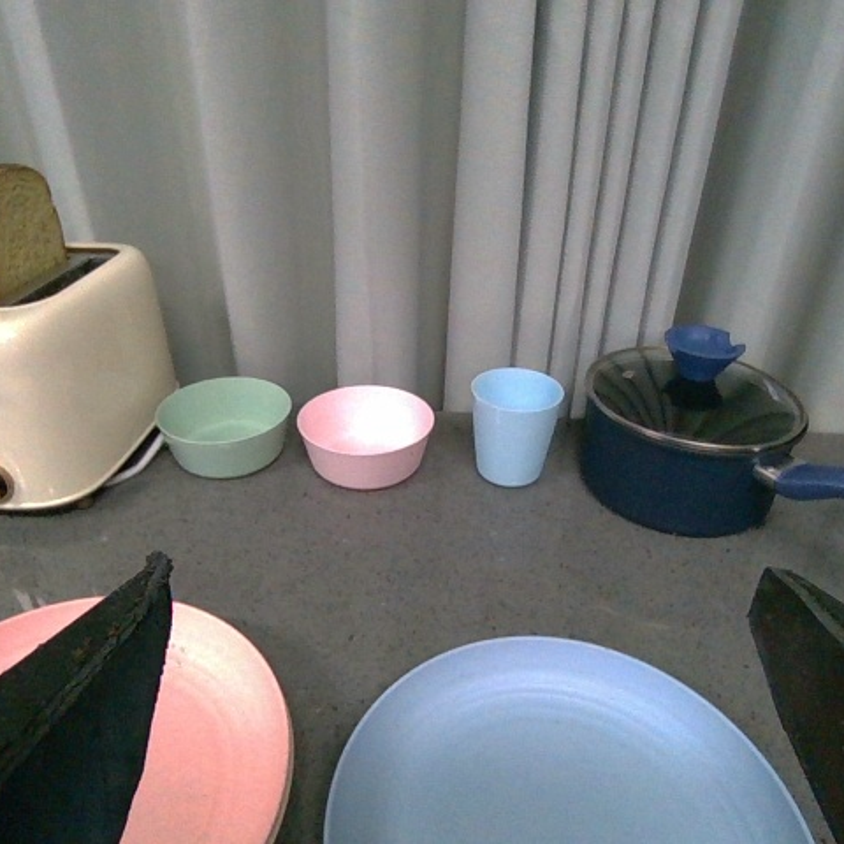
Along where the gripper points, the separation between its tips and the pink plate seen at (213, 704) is 18.7 centimetres.
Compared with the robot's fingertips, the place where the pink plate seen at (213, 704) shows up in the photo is lower.
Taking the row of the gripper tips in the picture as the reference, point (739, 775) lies below it.
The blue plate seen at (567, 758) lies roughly 32.7 centimetres from the fingertips.
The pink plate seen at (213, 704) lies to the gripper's left.
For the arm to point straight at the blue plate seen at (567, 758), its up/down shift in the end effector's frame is 27.2 centimetres down.
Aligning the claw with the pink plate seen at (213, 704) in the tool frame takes 11.4 centimetres left and 26.2 centimetres down.
